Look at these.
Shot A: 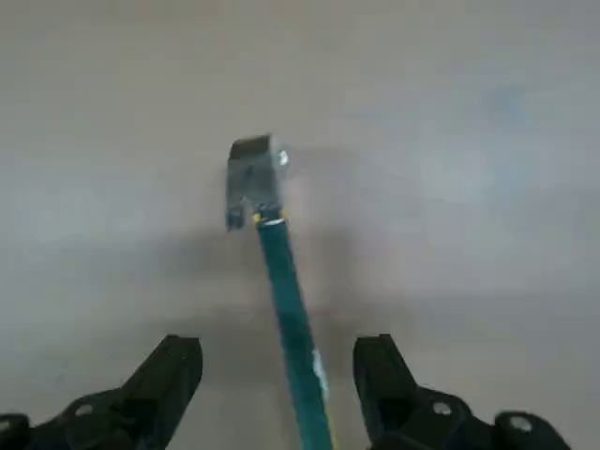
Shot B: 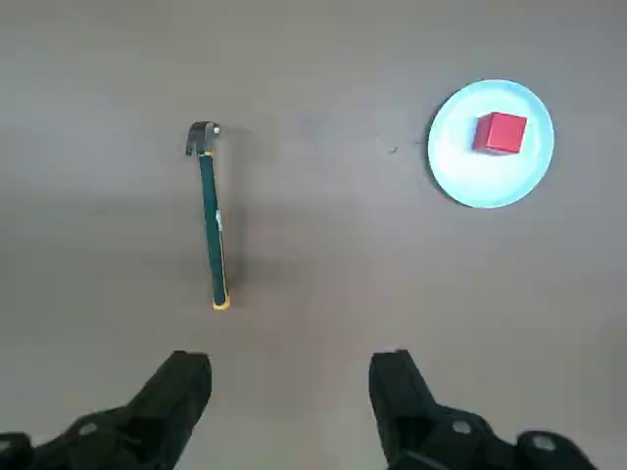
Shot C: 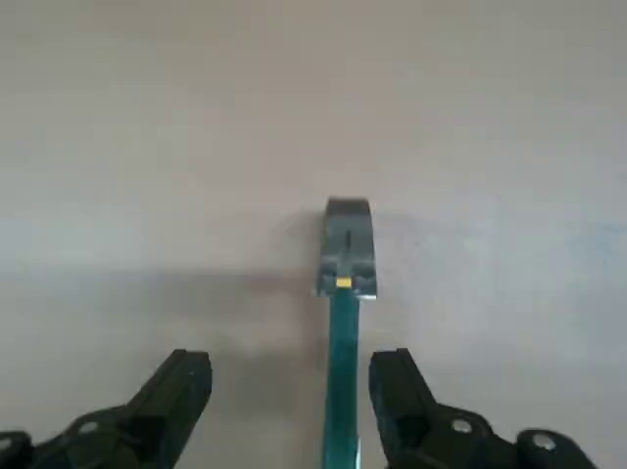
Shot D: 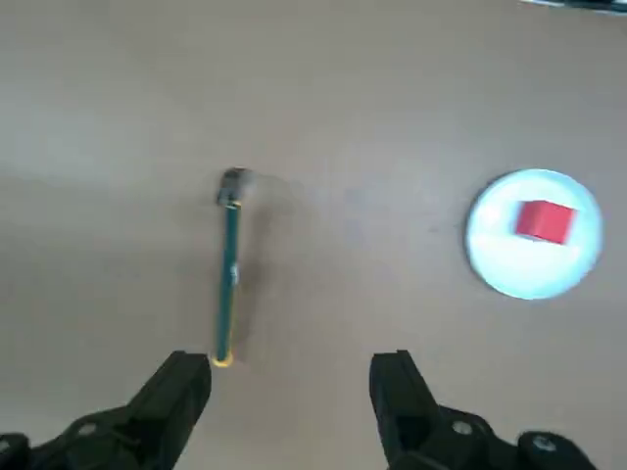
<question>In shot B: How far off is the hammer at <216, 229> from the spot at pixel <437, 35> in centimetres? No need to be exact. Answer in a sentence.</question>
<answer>The real-world distance between the spot at pixel <437, 35> and the hammer at <216, 229> is approximately 43 cm.</answer>
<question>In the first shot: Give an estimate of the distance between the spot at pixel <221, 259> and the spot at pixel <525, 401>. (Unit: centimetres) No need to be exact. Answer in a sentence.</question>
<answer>The spot at pixel <221, 259> and the spot at pixel <525, 401> sit about 22 cm from each other.</answer>
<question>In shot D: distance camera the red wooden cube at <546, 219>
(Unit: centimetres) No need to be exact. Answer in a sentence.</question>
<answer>Judging by eye, the red wooden cube at <546, 219> is 50 cm from the camera.</answer>
